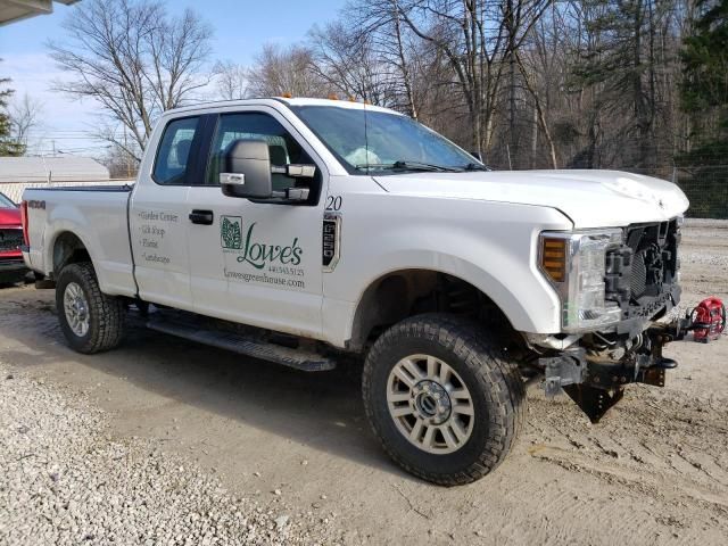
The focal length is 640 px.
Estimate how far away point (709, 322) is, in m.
3.861
